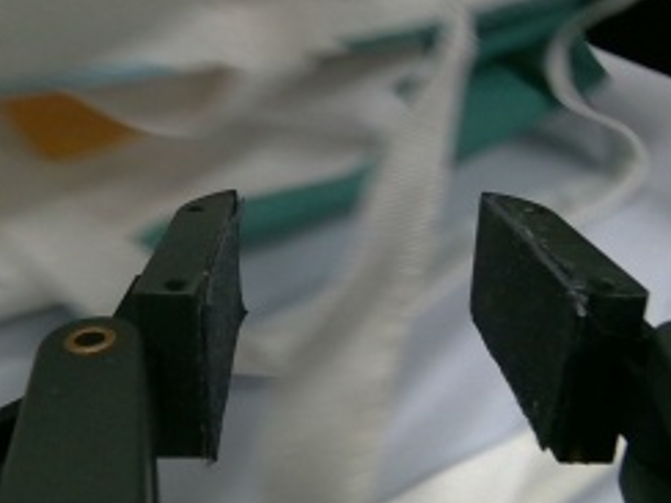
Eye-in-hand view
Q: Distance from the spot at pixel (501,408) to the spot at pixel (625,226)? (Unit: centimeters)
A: Estimated: 11.8 centimeters.
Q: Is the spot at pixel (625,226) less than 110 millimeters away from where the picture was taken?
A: nope
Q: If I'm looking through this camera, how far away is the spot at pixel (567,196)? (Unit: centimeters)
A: Roughly 27.2 centimeters.
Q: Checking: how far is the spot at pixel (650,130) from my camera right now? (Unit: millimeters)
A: That's 324 millimeters.
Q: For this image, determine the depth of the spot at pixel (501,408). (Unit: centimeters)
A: Maybe 19.2 centimeters.
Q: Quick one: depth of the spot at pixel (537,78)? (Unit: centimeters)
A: It's roughly 30.9 centimeters from the lens.
